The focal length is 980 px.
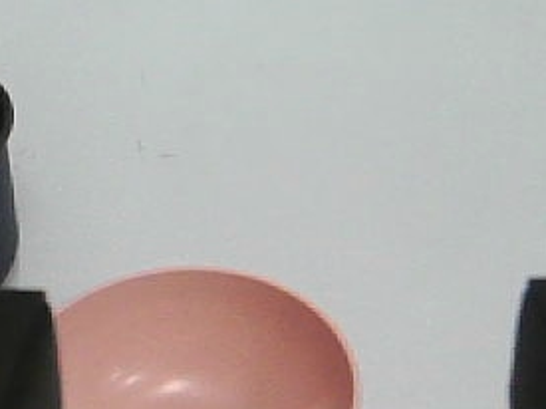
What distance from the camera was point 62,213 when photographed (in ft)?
1.826

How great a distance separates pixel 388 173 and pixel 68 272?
0.203m

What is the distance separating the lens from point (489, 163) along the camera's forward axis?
60.8cm

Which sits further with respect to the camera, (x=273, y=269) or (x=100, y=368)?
(x=273, y=269)

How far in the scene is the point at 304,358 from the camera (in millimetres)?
426

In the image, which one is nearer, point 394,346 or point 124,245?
point 394,346

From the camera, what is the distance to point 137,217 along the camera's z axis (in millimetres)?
557

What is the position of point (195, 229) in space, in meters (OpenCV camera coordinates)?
(-0.043, 0.014, 0.548)

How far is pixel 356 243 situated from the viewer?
1.779 ft

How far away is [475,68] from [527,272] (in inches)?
9.07

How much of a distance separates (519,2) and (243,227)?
1.260 feet

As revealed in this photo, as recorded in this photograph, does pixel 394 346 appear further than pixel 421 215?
No

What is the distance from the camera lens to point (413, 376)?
462 mm

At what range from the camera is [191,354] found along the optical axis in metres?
0.430

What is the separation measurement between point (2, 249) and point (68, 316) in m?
0.102

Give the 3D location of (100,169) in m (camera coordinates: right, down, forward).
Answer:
(-0.105, -0.021, 0.596)

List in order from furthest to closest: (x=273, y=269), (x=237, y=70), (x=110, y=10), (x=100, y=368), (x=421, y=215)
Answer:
(x=110, y=10) → (x=237, y=70) → (x=421, y=215) → (x=273, y=269) → (x=100, y=368)

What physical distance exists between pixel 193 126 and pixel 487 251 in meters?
0.211

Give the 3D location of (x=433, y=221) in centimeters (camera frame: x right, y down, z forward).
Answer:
(9.1, 0.9, 56.0)

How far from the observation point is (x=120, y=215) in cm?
55.8

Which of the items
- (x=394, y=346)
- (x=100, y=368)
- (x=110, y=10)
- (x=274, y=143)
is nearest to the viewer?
(x=100, y=368)

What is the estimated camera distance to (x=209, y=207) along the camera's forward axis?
1.857 ft

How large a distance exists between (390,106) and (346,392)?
315mm
